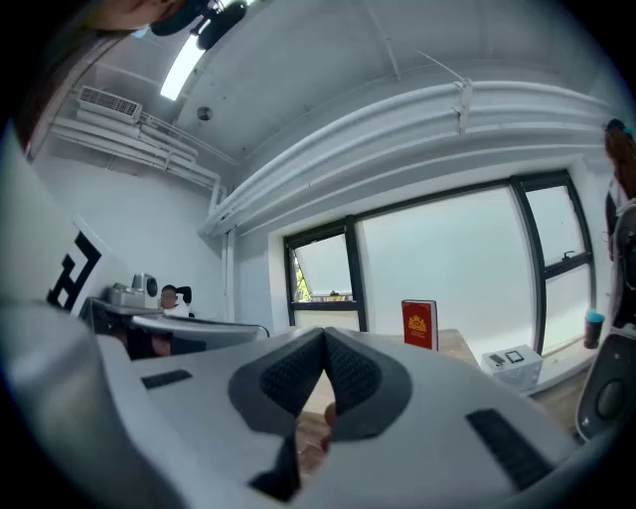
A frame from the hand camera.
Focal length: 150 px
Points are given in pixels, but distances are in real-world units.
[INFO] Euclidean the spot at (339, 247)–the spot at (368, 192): 0.67m.
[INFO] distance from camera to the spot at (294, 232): 1.80m.
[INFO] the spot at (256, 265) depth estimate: 1.78m.
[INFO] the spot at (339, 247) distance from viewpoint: 1.61m.
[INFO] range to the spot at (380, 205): 1.31m.
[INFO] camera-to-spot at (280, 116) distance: 1.52m.
